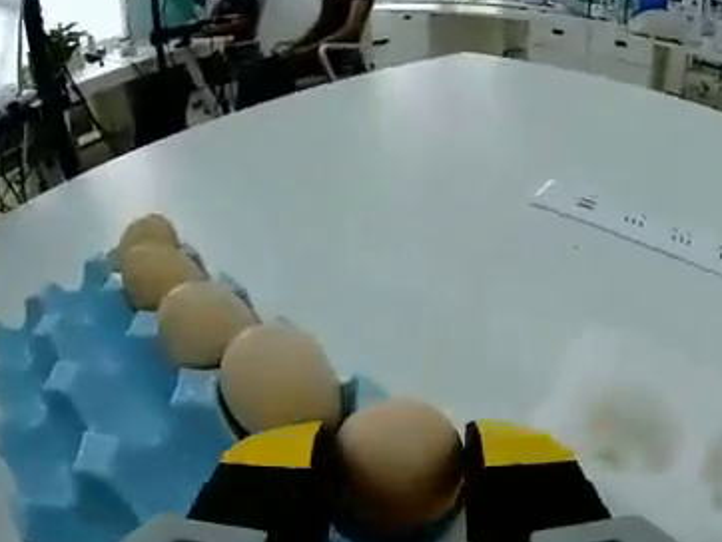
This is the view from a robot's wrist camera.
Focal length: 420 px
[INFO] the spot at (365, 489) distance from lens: 0.100 m
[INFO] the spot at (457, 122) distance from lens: 0.478 m
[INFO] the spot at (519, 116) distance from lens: 0.492 m
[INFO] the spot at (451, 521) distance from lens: 0.112 m
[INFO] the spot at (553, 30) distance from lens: 2.063 m
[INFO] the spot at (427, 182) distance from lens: 0.352 m
